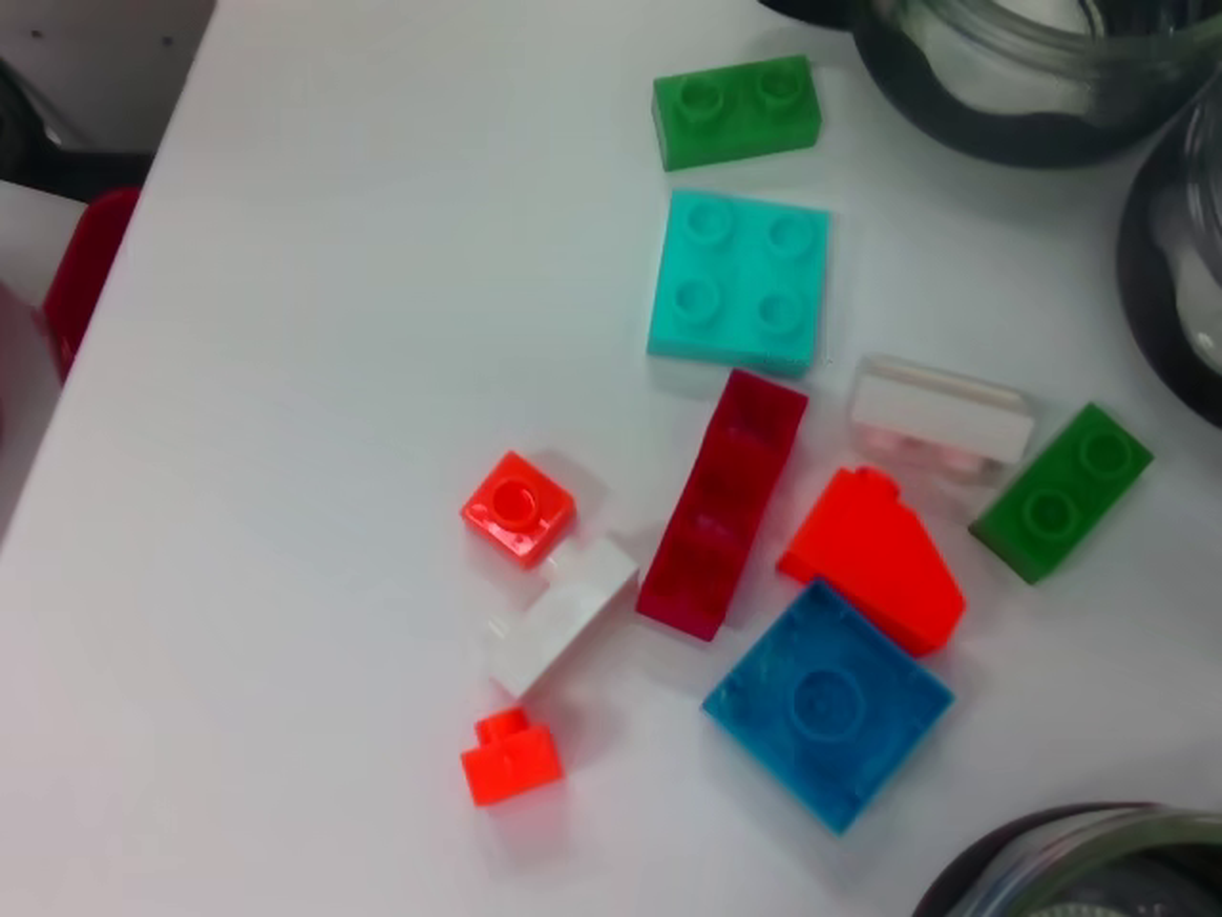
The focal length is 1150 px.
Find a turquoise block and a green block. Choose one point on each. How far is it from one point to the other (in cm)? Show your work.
Turquoise block: at (739, 277), depth ≈ 22.3 cm
Green block: at (1093, 463), depth ≈ 21.6 cm
Offset across the image ≈ 7.4 cm
Depth offset = 22.3 - 21.6 = 0.7 cm
Straight-line distance = √(offset across the image² + depth offset²) = √(7.4² + 0.7²) = 7.4 cm
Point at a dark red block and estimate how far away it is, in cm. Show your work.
Location: (690, 583)
Edges: (673, 625), (770, 382)
Size in pixels = √((770 - 673)² + (625 - 382)²) = 262 px
Physical size ≈ 5.0 cm
Distance from the camera = focal length · physical size / size in pixels = 1150 · 5.0 / 262 = 21.9 cm
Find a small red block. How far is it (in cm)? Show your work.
Location: (520, 507)
Edges: (485, 482), (556, 538)
Size in pixels = √((556 - 485)² + (538 - 482)²) = 90 px
Physical size ≈ 1.7 cm
Distance from the camera = focal length · physical size / size in pixels = 1150 · 1.7 / 90 = 21.7 cm
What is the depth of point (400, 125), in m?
0.241
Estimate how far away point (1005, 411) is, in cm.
21.3
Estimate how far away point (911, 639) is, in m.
0.207
